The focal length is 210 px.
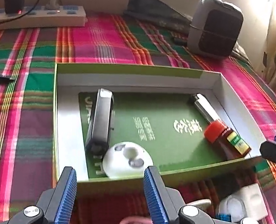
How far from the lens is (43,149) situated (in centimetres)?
17.5

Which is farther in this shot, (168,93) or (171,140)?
(168,93)

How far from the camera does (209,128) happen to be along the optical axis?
228 millimetres

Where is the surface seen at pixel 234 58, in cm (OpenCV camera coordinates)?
(26.5, -14.3, 50.1)

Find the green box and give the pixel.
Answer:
[142,186]

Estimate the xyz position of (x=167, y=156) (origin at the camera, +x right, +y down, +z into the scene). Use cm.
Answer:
(3.1, 4.6, 20.7)

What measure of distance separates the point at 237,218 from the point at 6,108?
0.265 m

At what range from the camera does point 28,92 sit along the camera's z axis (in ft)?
0.718

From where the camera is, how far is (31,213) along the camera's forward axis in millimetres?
67

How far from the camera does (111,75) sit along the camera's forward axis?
25.0 centimetres

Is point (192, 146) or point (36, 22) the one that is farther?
point (36, 22)

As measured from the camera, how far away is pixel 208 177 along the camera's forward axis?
0.629 feet

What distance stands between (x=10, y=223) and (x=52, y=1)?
0.437 metres

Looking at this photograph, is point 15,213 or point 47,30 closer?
point 15,213

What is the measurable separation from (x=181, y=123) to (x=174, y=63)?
0.496ft

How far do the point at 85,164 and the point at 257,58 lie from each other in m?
0.655

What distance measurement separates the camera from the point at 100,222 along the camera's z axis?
14.4 centimetres

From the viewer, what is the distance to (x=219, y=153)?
230 mm
